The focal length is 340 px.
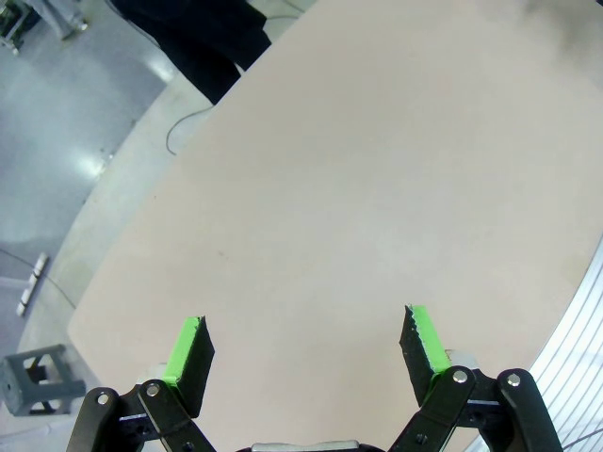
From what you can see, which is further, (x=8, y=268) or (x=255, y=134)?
(x=8, y=268)

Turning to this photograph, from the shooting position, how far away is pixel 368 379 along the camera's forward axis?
15.71 inches

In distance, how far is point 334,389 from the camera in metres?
0.406

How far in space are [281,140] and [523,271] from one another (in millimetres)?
386

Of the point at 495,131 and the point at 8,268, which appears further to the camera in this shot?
the point at 8,268

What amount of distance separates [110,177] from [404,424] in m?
1.939

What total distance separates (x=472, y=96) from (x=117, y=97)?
6.962 feet

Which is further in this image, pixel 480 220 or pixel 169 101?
pixel 169 101

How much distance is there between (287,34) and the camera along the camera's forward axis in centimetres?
52.8

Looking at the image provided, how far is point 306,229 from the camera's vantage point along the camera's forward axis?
0.456m

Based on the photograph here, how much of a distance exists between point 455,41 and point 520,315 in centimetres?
43.0

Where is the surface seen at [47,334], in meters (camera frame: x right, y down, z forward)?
(-1.630, 0.667, 1.689)

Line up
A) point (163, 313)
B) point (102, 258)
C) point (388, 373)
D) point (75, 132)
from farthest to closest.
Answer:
point (75, 132), point (102, 258), point (163, 313), point (388, 373)

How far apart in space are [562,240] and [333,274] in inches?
12.80

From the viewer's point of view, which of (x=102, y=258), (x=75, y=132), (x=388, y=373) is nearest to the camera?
(x=388, y=373)

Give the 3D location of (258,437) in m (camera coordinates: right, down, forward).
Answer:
(-0.059, 0.287, 0.413)

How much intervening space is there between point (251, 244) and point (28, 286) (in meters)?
2.207

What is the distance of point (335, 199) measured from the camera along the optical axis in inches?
17.89

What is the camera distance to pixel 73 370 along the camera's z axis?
1596 mm

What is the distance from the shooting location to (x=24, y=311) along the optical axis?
69.67 inches

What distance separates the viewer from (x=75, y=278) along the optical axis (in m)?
1.690

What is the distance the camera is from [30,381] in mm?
1314

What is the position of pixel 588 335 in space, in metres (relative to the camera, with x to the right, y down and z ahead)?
(0.404, 0.147, 0.339)
